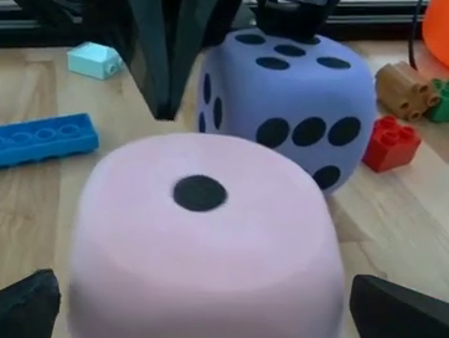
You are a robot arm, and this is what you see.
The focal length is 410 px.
(1) Is a leftward move in the image the correct choice for getting from the purple die at [285, 88] to the pink die at [206, 295]?
Solution: Yes
(2) If the robot clears objects from left to right in the image, which does it pick first, the pink die at [206, 295] or the purple die at [285, 88]?
Solution: The pink die
